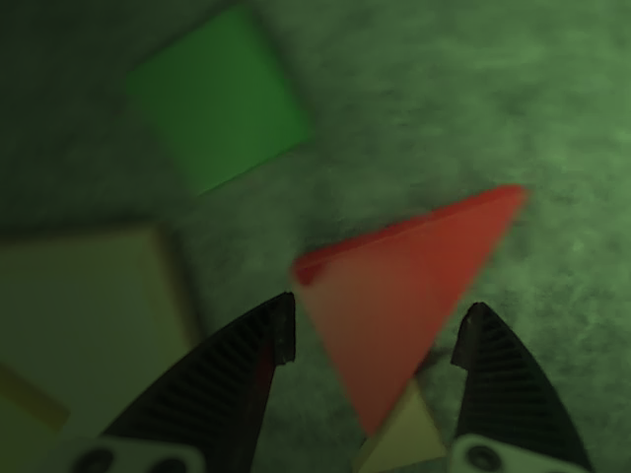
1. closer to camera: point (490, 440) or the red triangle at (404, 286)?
Point (490, 440)
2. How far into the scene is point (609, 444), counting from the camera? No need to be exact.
162 millimetres
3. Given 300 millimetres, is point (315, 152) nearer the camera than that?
Yes
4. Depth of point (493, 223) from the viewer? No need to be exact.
123 millimetres
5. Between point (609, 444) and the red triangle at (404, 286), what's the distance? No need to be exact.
105 millimetres
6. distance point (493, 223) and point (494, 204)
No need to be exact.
6 millimetres
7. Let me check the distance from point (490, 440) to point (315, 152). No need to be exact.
84 millimetres
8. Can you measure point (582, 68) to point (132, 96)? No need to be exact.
121 millimetres
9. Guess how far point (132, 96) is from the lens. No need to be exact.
123 millimetres
